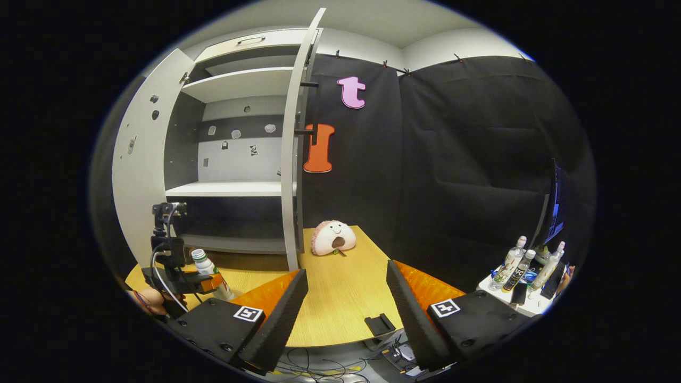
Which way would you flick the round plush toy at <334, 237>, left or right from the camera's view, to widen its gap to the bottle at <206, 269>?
right
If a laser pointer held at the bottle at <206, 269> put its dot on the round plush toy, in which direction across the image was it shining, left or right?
right
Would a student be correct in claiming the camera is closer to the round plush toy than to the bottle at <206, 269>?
no
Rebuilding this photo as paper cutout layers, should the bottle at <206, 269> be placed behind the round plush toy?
no
